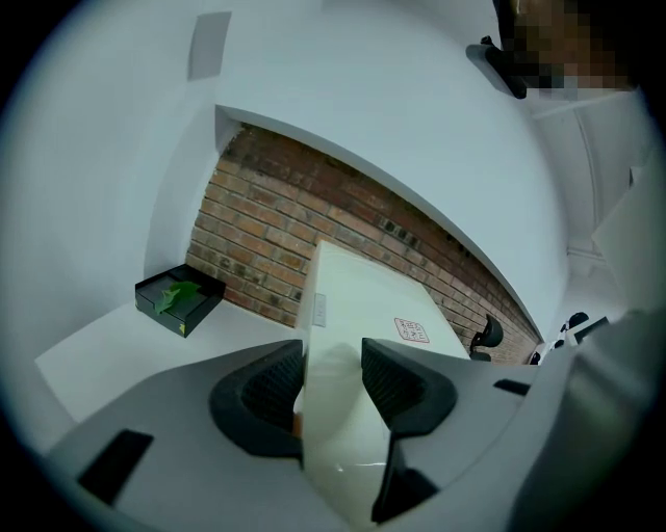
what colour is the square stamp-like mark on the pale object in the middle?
red

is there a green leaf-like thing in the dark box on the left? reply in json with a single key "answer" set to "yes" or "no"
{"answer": "yes"}

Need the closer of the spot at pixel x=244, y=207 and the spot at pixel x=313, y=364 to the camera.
Of the spot at pixel x=313, y=364 and the spot at pixel x=244, y=207, the one nearer the lens is the spot at pixel x=313, y=364.

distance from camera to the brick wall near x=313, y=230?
The camera is separated from the brick wall near x=313, y=230 by 59.4 centimeters.

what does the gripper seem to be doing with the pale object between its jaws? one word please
grasping

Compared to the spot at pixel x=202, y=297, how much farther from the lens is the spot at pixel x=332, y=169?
The front-to-back separation from the spot at pixel x=202, y=297 back to the spot at pixel x=332, y=169 is 13.2 centimeters.

